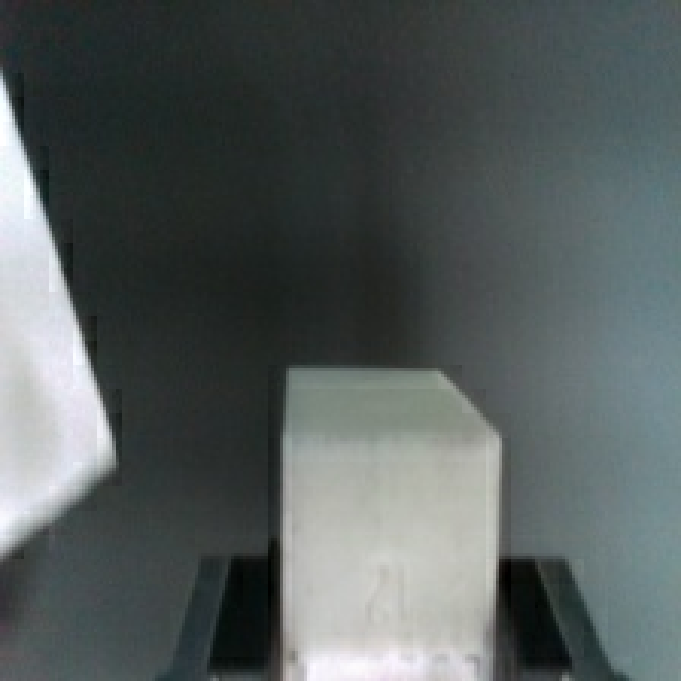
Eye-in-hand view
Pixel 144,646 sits 0.12 m from the camera.
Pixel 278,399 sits 0.12 m from the camera.
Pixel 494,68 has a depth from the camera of 0.12 m.
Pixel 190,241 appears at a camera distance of 0.12 m.
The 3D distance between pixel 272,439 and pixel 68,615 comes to 0.06 m.
